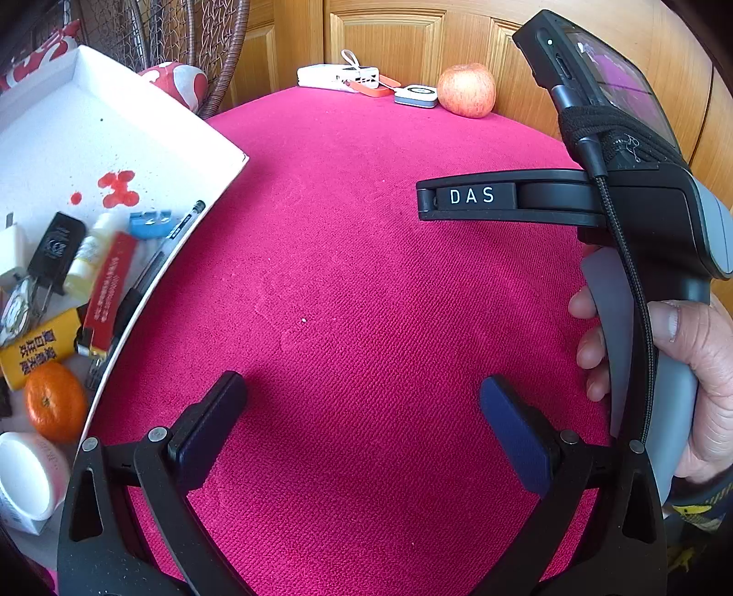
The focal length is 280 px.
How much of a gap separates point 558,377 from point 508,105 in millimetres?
417

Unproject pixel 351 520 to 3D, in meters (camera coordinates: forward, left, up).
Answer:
(0.081, 0.004, -0.081)

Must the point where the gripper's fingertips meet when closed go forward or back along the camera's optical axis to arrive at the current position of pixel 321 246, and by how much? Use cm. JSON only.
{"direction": "forward", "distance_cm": 2.7}

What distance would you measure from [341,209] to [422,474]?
0.157 metres

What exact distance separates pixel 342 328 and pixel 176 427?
82 mm

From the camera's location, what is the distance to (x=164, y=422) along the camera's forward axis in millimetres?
96

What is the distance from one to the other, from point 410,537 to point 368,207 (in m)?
0.182

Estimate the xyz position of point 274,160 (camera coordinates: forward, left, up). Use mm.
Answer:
(223, 79, 126)

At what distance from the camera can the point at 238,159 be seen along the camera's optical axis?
6.50 inches

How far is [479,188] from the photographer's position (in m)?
0.097

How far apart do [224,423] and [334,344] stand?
58mm

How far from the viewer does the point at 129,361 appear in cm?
11.1

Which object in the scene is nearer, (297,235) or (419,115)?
(297,235)

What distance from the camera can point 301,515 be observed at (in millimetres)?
81

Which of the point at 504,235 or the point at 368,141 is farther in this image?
the point at 368,141

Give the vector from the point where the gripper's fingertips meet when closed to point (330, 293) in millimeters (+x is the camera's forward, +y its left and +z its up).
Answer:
(8, 16, 38)

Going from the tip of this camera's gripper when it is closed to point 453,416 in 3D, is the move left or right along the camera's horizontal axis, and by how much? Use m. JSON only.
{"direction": "right", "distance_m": 0.037}

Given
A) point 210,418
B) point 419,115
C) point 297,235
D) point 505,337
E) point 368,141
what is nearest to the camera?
point 210,418

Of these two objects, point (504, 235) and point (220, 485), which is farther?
point (504, 235)

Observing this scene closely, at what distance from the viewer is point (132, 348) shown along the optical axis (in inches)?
4.56

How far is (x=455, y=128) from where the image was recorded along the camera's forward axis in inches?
10.92

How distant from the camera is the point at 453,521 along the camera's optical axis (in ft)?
0.260

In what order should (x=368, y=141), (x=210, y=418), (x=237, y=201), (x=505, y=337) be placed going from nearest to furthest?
(x=210, y=418) < (x=505, y=337) < (x=237, y=201) < (x=368, y=141)

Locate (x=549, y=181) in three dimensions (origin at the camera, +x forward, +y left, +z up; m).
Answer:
(0.072, -0.062, 0.039)

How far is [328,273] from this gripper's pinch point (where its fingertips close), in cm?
5.4

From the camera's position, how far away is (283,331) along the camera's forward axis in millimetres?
126

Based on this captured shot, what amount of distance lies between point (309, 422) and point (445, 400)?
0.056m
